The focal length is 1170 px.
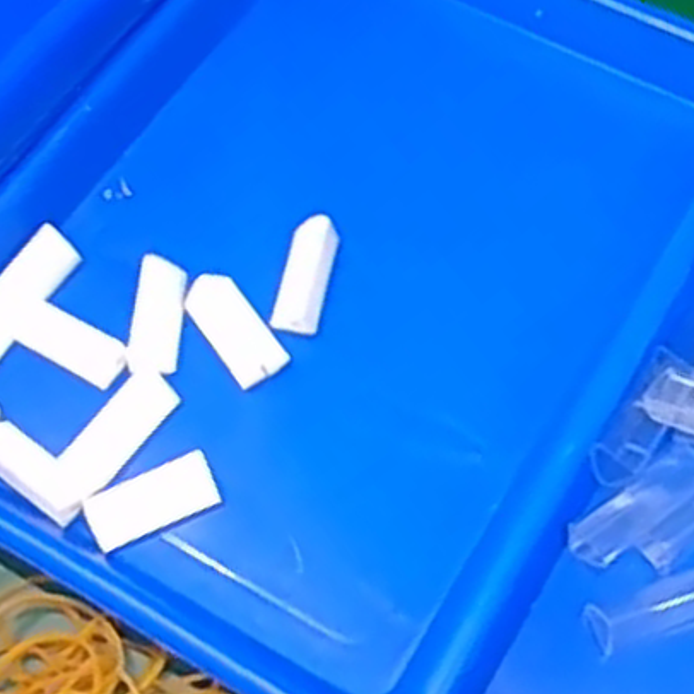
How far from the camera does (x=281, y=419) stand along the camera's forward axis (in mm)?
437

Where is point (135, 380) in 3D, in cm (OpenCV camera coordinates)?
(-7.9, 1.3, 43.7)

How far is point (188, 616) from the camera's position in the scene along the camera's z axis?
0.397 meters

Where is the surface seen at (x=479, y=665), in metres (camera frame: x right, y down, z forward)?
(0.045, 0.108, 0.393)

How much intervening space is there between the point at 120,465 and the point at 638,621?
191 millimetres

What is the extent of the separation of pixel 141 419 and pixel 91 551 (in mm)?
53

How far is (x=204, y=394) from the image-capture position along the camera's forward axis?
1.442 feet

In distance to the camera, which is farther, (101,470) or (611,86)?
(611,86)

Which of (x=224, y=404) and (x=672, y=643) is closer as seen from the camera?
(x=672, y=643)

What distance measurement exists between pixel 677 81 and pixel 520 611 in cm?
25.1

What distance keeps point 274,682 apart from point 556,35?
1.011 ft

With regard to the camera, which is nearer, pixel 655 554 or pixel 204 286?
pixel 655 554

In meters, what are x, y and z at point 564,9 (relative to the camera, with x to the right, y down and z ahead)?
(0.096, -0.149, 0.518)

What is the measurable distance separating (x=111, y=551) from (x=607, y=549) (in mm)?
174

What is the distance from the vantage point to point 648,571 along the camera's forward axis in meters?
0.404

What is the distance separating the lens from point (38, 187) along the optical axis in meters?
0.470

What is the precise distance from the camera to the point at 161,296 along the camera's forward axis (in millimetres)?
449

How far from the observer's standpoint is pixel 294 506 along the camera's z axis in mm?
420

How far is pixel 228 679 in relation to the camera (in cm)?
38.2

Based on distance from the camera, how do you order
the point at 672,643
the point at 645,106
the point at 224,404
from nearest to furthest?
1. the point at 672,643
2. the point at 224,404
3. the point at 645,106

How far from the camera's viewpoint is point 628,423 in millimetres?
418

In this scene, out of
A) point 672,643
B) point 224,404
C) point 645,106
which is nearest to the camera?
point 672,643

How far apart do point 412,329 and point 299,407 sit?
0.059 meters
